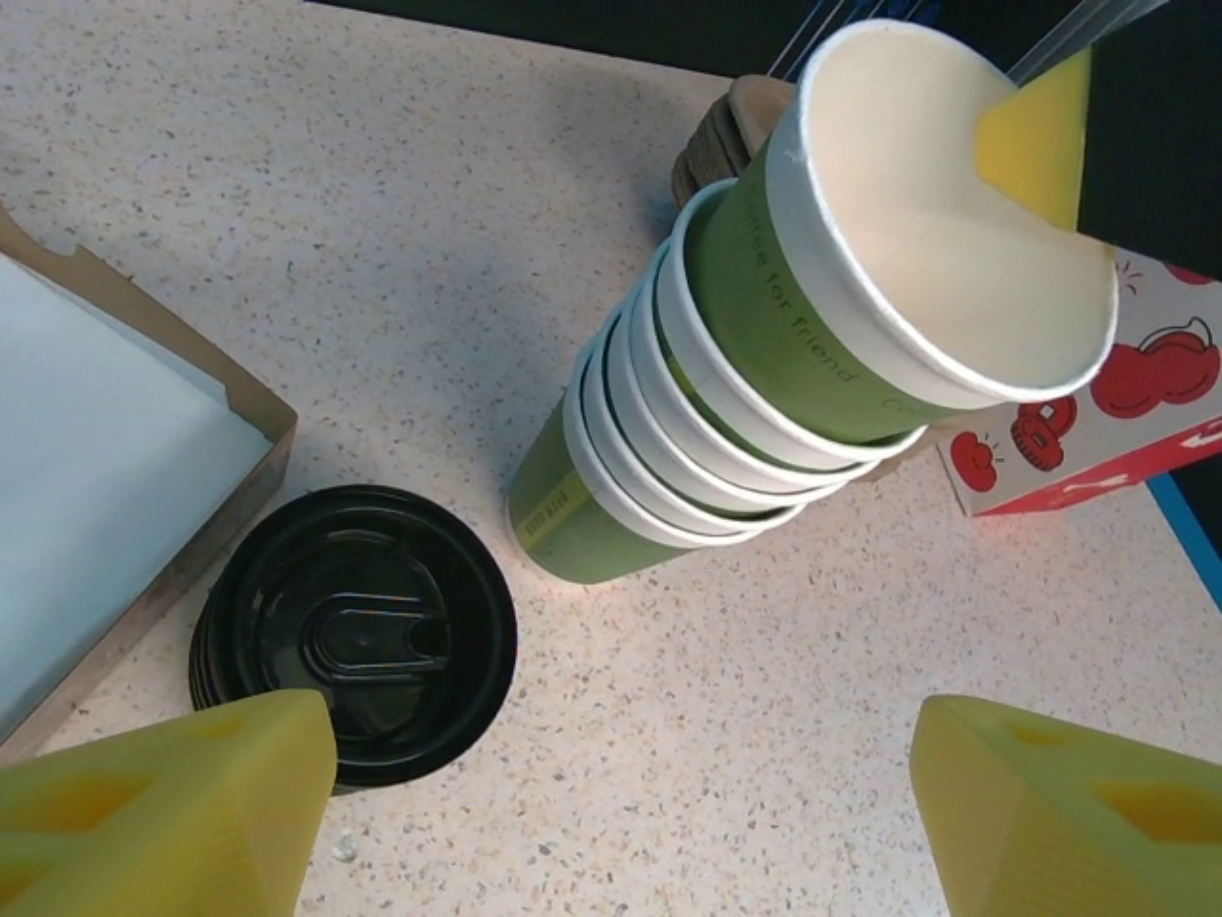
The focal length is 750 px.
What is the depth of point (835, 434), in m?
0.18
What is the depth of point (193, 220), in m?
0.32
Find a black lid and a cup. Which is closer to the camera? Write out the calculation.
Black lid: at (363, 597), depth ≈ 24.0 cm
Cup: at (881, 262), depth ≈ 19.2 cm
Comparison: 19.2 < 24.0
Closer to the camera: cup
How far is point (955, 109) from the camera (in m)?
0.17
